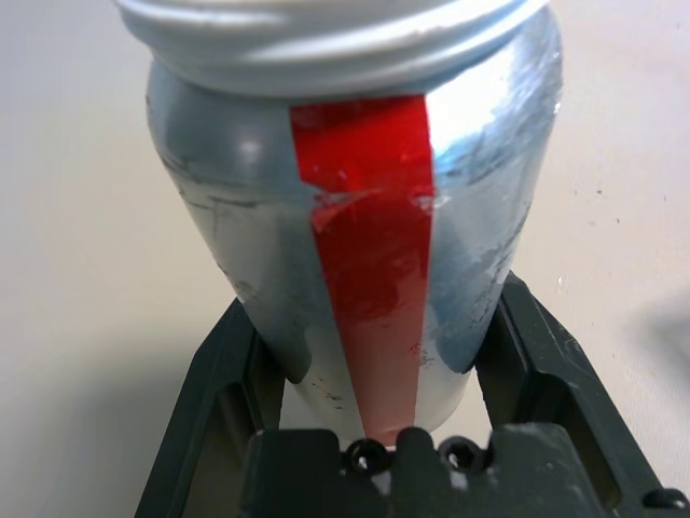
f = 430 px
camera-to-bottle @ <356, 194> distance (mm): 50
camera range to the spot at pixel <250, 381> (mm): 81
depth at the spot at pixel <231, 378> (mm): 79
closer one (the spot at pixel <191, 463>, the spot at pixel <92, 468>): spot at pixel <191, 463>
